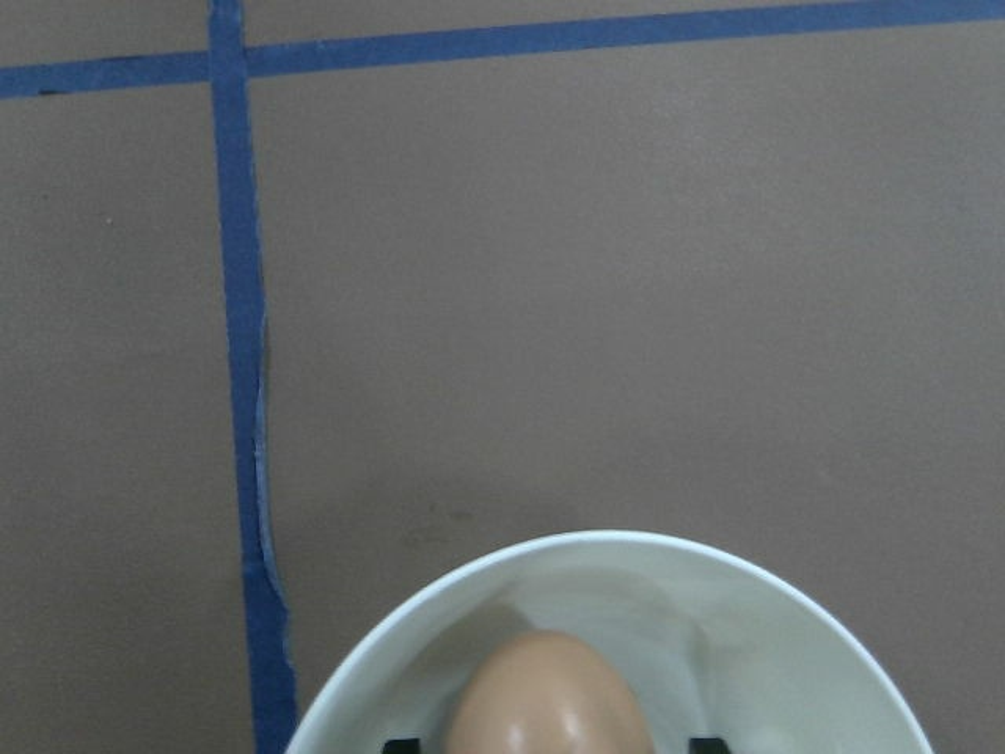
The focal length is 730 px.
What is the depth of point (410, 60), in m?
0.211
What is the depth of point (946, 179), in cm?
21.5
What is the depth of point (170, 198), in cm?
19.5
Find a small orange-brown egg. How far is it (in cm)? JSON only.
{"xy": [550, 698], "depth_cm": 14.6}
